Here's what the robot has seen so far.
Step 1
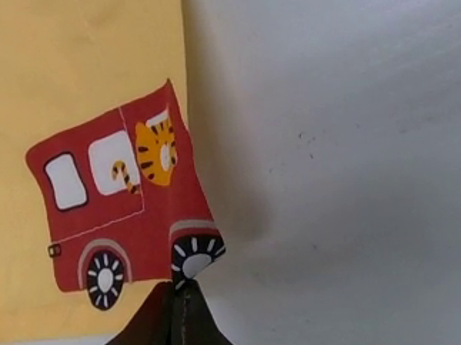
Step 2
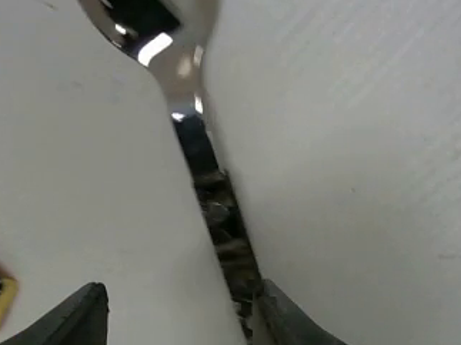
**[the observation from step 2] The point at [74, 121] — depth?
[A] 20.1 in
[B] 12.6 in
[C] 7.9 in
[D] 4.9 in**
C

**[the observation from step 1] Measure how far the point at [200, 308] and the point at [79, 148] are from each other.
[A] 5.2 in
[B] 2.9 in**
B

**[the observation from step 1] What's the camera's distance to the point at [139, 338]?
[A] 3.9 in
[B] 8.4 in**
A

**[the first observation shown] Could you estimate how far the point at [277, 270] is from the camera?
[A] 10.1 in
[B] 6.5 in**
B

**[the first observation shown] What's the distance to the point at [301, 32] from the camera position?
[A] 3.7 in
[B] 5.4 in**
B

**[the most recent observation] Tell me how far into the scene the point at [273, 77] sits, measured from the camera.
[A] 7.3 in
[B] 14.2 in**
A

